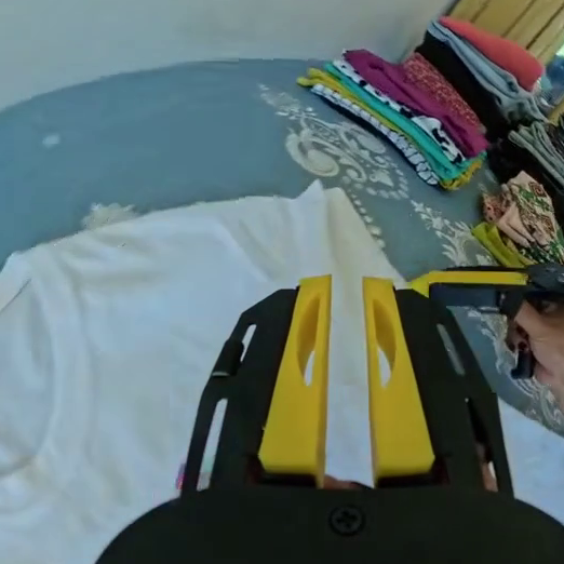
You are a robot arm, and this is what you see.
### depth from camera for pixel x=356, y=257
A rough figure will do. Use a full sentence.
From where the picture was taken, pixel x=356, y=257 is about 35 centimetres away.

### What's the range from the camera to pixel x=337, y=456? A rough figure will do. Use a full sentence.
Looking through the camera, pixel x=337, y=456 is about 22 centimetres away.

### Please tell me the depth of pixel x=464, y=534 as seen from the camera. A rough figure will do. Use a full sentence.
In this image, the depth of pixel x=464, y=534 is roughly 4 centimetres.

